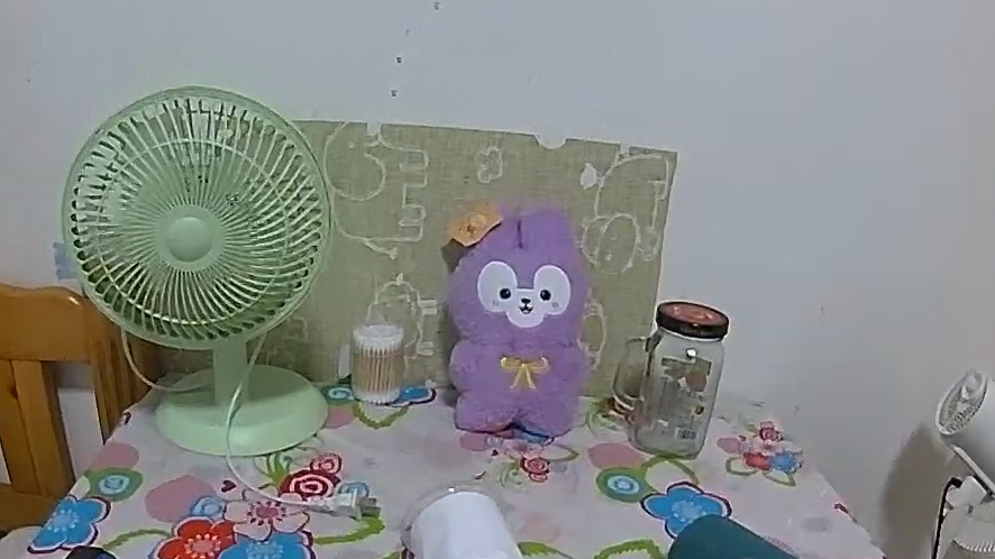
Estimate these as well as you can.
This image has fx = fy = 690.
[request] Would you need to subtract from the green fan's x-coordinate to reach the centre's x?
[reply] no
[request] If the green fan were nudged toward the picture's centre line, which way would it travel, left or right?
[reply] right
[request] Rotating the picture 90 degrees counterclockwise, which would sit farther left, the purple plush or the green fan?
[reply] the green fan
